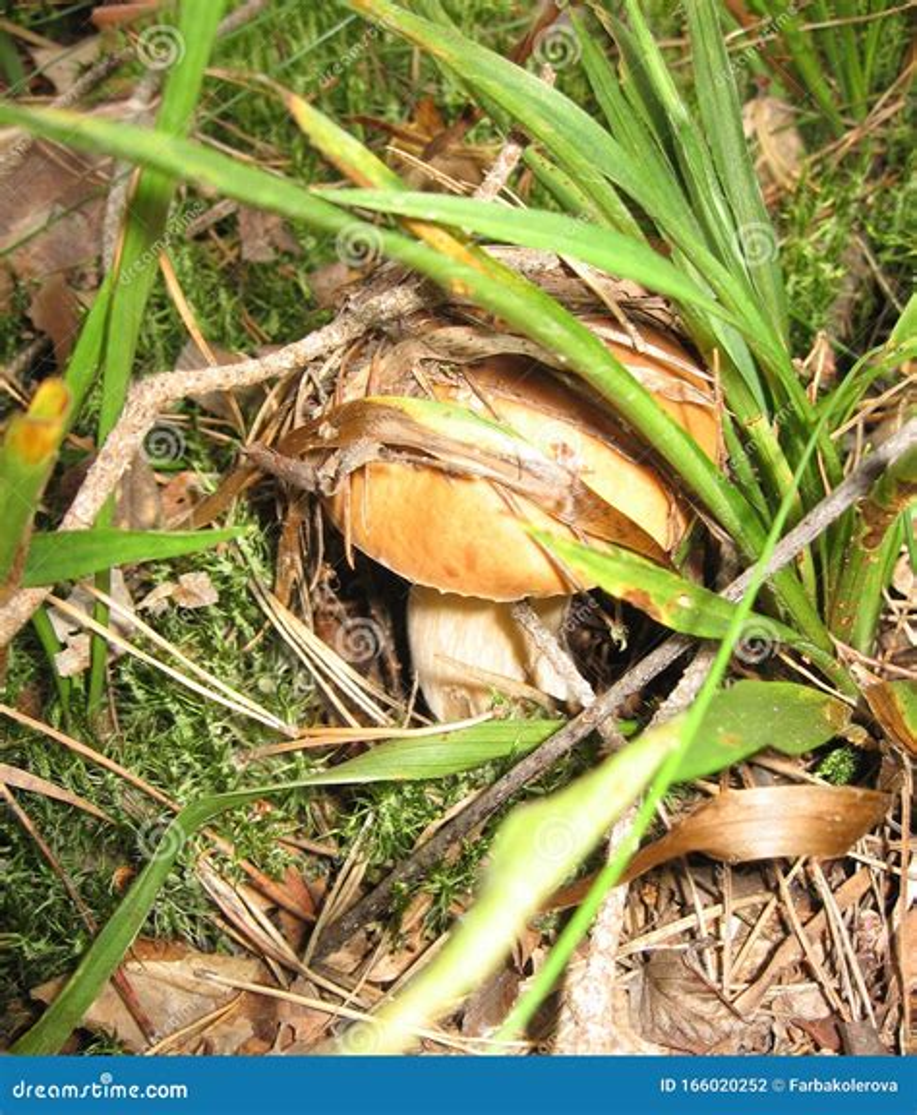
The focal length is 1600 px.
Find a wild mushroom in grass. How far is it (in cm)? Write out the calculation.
Location: (494, 488)
Edge pixels: (385, 566), (683, 353)
Span in the image = sqrt((683 - 385)^2 + (566 - 353)^2) = 366 px
Real span: about 7.4 cm
Distance from the camera = focal length * real span / span in the image = 1600 * 7.4 / 366 = 32.3 cm
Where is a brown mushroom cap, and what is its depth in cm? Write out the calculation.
Location: (502, 517)
Edge pixels: (362, 548), (710, 397)
Span in the image = sqrt((710 - 362)^2 + (548 - 397)^2) = 379 px
Real span: about 7.7 cm
Distance from the camera = focal length * real span / span in the image = 1600 * 7.7 / 379 = 32.5 cm
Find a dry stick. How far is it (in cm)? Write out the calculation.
Location: (608, 924)
Edge pixels: (577, 1052), (705, 645)
Span in the image = sqrt((705 - 577)^2 + (1052 - 645)^2) = 427 px
Real span: about 7.9 cm
Distance from the camera = focal length * real span / span in the image = 1600 * 7.9 / 427 = 29.6 cm
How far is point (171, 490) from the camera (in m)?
0.413
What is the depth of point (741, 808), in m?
0.298
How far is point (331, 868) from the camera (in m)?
0.374
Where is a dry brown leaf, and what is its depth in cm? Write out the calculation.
Location: (770, 825)
Edge pixels: (635, 856), (888, 804)
Span in the image = sqrt((888 - 635)^2 + (856 - 804)^2) = 258 px
Real span: about 4.8 cm
Distance from the camera = focal length * real span / span in the image = 1600 * 4.8 / 258 = 29.8 cm
